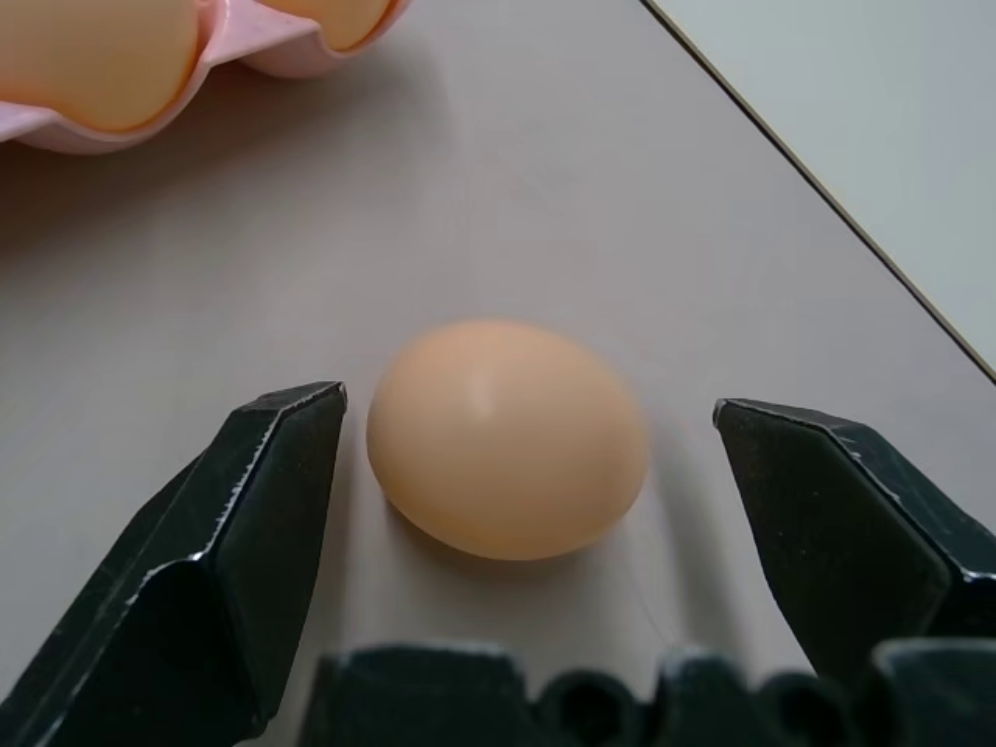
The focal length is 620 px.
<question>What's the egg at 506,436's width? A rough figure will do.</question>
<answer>Approximately 4 cm.</answer>
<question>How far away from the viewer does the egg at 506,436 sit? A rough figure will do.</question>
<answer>Approximately 9 cm.</answer>
